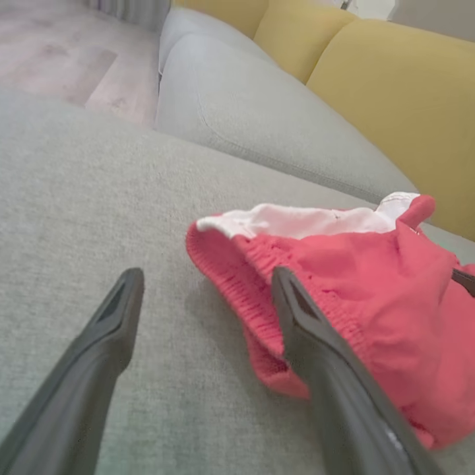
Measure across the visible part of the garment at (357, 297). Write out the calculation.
True size ≈ 13.4 cm
Endpoints: (305, 208), (443, 445)
Size in the image = sqrt((443 - 305)^2 + (445 - 208)^2) = 274 px
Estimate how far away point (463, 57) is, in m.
0.763
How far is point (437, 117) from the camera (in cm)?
77.4
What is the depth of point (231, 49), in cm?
113.8
